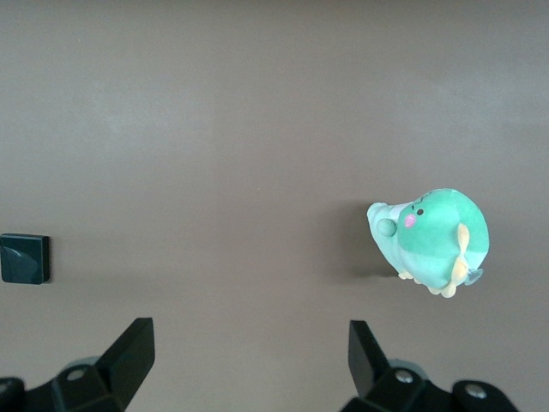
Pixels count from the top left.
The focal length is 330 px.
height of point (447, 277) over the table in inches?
6.9
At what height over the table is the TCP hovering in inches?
15.8
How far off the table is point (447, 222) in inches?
6.9
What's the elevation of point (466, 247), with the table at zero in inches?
7.4
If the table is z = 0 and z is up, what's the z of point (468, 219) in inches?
6.9
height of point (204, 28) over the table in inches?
0.0
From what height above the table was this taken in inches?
21.8
